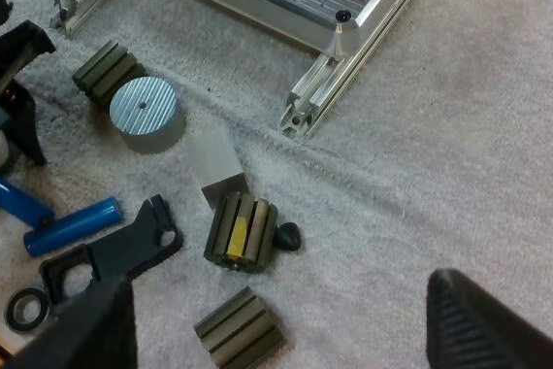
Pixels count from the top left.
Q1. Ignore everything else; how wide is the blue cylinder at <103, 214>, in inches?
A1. 0.7

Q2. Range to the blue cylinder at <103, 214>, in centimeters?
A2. 40.5

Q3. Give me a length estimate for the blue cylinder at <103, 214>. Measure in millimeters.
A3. 66

